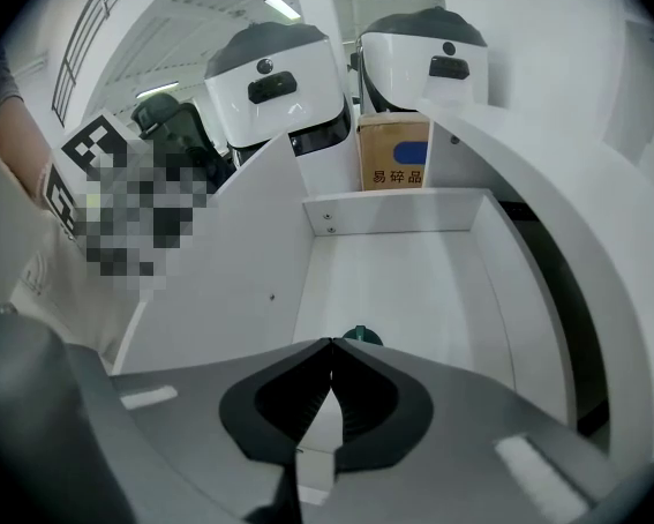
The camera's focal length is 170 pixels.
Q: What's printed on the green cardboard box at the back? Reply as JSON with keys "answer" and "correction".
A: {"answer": "易碎品", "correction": "The cardboard box is brown, not green."}
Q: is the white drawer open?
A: Yes, it's open.
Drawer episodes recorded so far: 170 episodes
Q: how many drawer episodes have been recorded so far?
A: 170 episodes
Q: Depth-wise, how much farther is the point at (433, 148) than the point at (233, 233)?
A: 2 inches.
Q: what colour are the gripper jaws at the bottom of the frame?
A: The gripper jaws are black.
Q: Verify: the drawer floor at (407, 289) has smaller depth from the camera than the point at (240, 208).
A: Nope.
